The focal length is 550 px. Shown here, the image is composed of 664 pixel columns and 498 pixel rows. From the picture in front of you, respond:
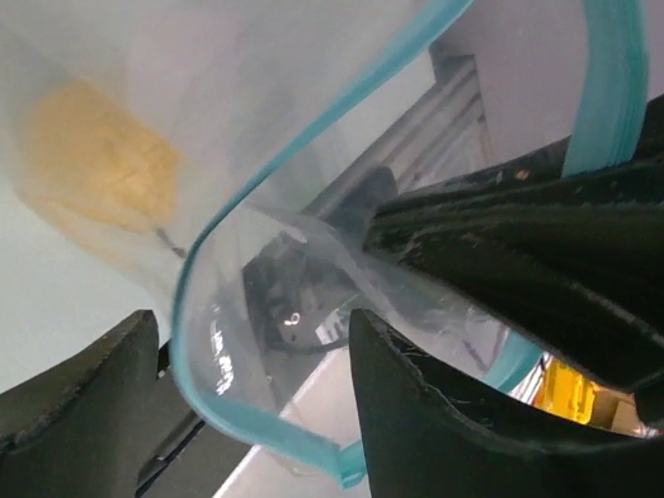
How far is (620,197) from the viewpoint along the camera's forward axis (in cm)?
12.9

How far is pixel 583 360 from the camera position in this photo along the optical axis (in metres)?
0.16

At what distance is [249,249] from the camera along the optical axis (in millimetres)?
426

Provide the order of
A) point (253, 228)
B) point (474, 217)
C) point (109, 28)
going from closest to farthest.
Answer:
point (474, 217) → point (109, 28) → point (253, 228)

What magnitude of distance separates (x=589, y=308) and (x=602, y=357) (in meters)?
0.02

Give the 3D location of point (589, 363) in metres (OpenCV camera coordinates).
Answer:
(0.069, 0.031, 0.159)

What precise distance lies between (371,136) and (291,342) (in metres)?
0.21

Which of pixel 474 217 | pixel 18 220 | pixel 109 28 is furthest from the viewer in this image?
pixel 109 28

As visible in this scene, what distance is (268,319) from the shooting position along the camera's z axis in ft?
1.47

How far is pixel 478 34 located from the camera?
0.65 meters

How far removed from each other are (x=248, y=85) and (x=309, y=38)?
2.91 inches

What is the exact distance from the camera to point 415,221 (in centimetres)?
15.5

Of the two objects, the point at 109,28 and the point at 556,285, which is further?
the point at 109,28

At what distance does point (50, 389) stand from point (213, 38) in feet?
1.12

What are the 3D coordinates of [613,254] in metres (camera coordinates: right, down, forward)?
(0.066, 0.001, 0.139)

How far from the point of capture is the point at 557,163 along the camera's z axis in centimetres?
14.4

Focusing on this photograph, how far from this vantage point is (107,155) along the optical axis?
0.32 meters

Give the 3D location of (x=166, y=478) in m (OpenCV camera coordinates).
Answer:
(-0.120, 0.167, 0.383)

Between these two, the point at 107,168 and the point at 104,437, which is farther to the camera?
the point at 107,168

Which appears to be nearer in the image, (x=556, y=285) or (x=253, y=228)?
(x=556, y=285)

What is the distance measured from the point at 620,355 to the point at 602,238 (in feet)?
0.13

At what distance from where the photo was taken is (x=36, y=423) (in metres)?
0.07

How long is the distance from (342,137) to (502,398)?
43.0 centimetres
